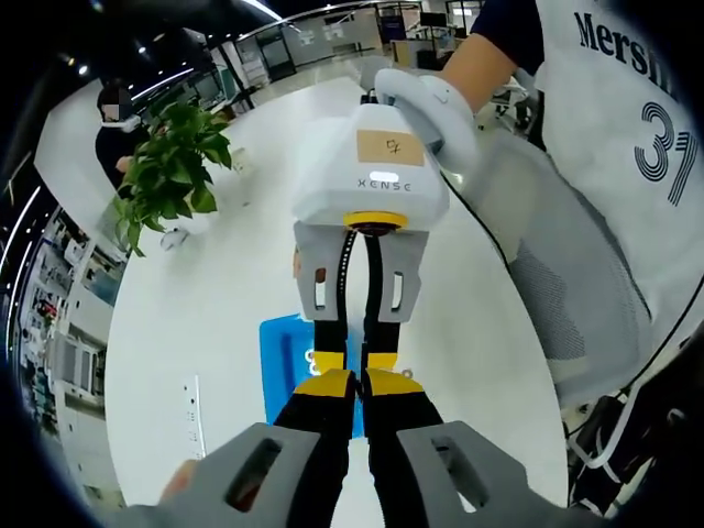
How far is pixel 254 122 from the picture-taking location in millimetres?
973

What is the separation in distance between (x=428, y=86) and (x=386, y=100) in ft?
0.073

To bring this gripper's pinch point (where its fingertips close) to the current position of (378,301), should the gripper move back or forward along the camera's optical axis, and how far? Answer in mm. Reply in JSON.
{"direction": "forward", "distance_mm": 30}

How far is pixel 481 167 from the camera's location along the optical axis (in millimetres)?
351

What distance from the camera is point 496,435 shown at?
0.641 ft

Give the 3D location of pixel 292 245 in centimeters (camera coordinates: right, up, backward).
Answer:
(-12.1, 3.4, -42.9)

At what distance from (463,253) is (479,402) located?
0.228m

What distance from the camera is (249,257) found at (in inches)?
17.28

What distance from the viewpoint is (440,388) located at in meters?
0.252

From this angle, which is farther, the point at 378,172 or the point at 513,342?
the point at 513,342

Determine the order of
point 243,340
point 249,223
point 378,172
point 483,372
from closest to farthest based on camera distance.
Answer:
1. point 378,172
2. point 483,372
3. point 243,340
4. point 249,223

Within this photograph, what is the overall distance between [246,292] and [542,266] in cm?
52.0

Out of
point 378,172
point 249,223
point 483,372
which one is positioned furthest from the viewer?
point 249,223

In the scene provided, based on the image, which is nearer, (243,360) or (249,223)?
(243,360)

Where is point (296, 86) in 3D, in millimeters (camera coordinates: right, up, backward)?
(-1178, 3521, -3492)

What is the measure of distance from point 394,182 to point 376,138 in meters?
0.019

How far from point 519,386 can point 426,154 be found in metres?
0.317

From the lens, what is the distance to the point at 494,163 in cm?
32.4

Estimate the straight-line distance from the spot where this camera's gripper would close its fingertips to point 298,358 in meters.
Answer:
0.227

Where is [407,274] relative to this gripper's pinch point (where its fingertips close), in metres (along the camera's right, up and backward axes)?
(0.029, 0.052, -0.029)

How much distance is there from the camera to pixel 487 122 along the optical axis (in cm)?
174.5

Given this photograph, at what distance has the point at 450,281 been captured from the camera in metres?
0.327

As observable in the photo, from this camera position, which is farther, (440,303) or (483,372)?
(440,303)

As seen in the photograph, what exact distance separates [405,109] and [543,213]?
0.329 metres

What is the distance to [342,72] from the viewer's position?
136.52 inches

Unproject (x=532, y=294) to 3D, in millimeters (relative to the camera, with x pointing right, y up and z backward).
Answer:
(299, -51, -305)

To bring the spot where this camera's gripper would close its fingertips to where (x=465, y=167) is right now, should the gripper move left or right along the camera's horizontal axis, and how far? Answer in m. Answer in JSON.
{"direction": "right", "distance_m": 0.048}
